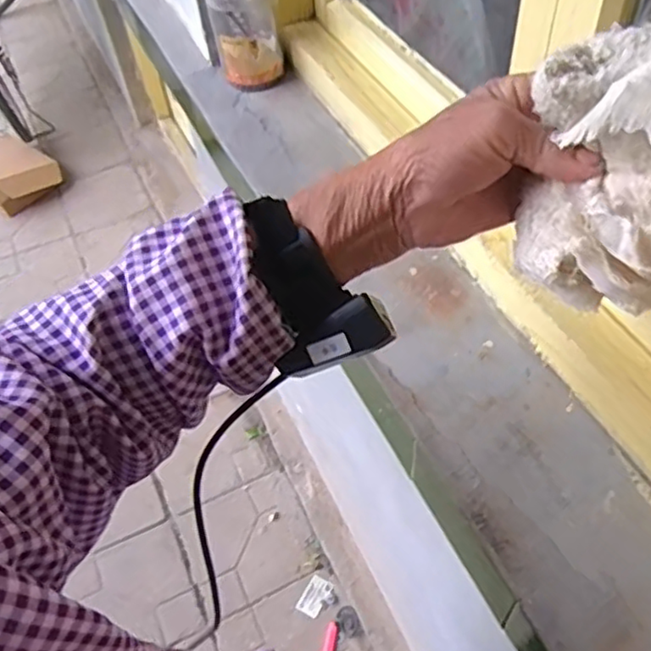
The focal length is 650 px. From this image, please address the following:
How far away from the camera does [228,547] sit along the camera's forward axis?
160.3 cm

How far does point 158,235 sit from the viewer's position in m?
0.379

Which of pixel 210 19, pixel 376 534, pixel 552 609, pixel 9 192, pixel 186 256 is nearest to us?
pixel 186 256

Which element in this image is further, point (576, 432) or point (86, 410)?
point (576, 432)

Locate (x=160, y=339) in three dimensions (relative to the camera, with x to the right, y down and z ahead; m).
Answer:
(-0.088, 0.009, 0.356)

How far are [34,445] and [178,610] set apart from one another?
1.372 metres

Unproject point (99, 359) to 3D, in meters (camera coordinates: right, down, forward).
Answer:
(-0.118, 0.019, 0.351)

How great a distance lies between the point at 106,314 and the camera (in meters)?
0.358

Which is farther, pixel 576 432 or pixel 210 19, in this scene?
pixel 210 19

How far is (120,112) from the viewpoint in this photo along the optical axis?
2731 millimetres

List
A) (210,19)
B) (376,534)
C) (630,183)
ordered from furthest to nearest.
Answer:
(376,534) > (210,19) > (630,183)

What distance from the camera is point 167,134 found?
259.3 centimetres

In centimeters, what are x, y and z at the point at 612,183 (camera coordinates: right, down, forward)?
(14.7, -7.2, 32.9)

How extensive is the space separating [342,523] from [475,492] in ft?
3.436

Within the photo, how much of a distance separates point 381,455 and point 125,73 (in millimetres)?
1861

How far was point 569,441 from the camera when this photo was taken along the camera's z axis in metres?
0.533

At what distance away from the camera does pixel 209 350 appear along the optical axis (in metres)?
0.355

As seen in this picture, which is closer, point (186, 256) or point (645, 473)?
point (186, 256)

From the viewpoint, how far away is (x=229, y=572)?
1560mm

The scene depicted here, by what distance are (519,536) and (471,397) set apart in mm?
132

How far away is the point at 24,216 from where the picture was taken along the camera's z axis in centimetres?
248.8

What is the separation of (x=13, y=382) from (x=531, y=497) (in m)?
0.380

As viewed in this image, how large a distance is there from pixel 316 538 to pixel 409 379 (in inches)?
41.53
